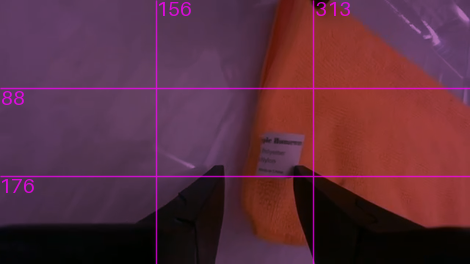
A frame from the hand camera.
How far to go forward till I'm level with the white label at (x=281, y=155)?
0.8 centimeters.

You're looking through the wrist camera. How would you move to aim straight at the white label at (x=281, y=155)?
1.1 centimeters to the right; 0.5 centimeters up.

